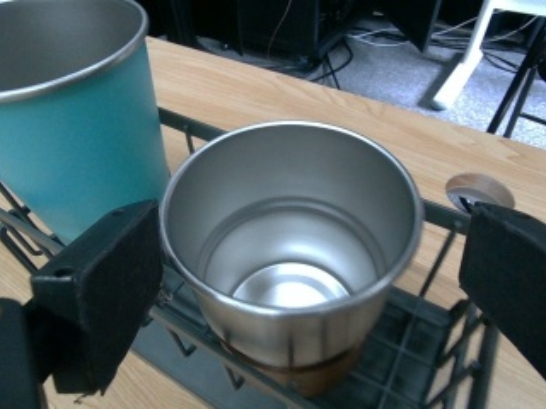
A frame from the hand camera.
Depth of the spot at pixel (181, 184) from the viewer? About 126 millimeters.
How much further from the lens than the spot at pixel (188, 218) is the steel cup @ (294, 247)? About 31 millimeters.
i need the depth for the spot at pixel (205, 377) About 186 millimeters.
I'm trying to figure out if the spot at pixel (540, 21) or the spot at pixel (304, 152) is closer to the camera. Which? The spot at pixel (304, 152).
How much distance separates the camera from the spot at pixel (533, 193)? About 284 millimeters.
